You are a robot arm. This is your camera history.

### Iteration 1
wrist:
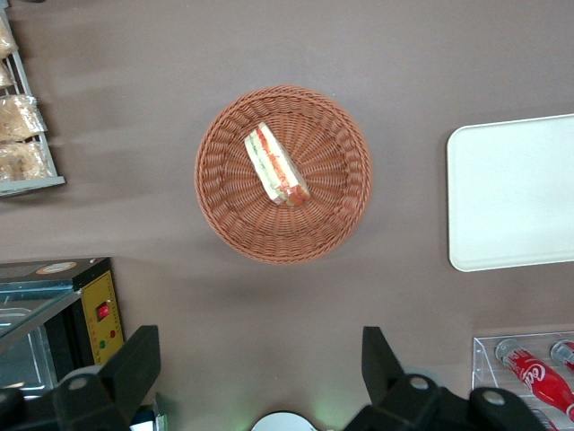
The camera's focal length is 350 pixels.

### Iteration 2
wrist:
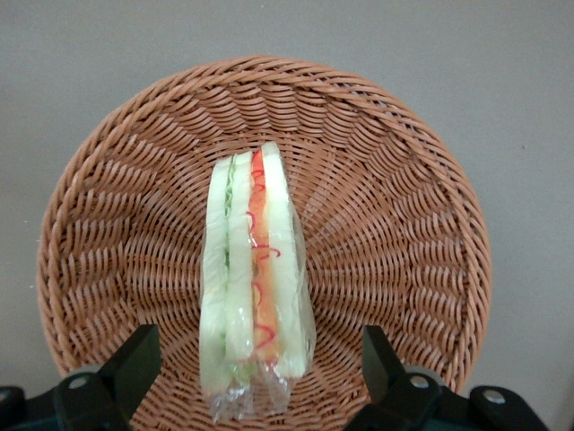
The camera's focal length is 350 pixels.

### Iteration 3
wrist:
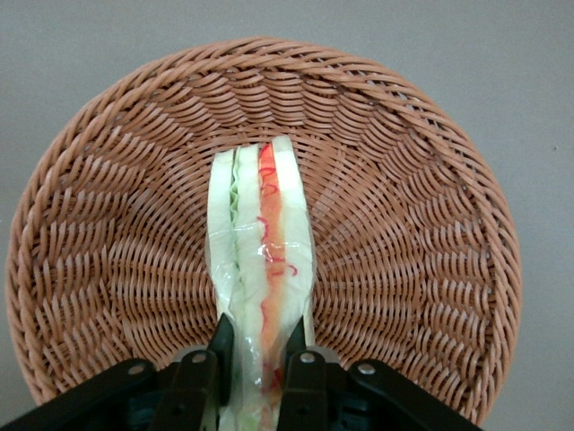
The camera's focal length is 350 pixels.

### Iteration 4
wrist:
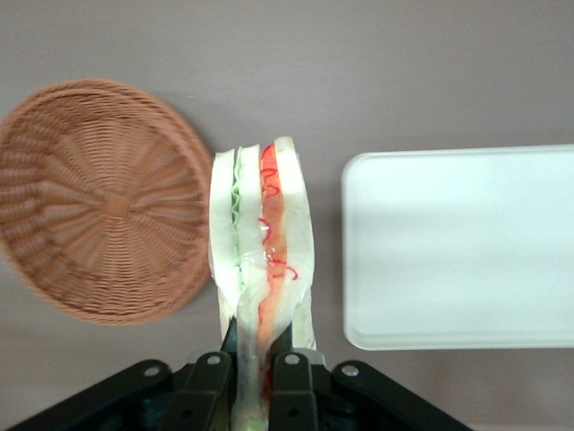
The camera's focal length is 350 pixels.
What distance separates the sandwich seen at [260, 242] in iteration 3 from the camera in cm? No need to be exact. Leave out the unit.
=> 16
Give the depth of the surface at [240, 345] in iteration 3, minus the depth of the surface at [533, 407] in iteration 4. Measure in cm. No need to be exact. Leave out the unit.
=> -36
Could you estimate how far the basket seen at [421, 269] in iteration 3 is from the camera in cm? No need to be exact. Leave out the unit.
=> 24
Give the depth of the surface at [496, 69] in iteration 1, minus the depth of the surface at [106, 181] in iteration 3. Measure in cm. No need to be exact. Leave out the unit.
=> 37
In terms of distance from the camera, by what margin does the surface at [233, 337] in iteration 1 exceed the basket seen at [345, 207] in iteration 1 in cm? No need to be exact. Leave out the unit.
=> 9
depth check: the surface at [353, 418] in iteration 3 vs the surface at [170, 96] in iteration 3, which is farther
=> surface at [170, 96] in iteration 3
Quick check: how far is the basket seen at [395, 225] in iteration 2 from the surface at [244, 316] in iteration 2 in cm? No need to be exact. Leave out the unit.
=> 15
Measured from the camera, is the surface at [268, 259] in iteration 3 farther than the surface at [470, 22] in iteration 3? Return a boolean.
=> false
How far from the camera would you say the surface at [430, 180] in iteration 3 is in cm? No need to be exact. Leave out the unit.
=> 20
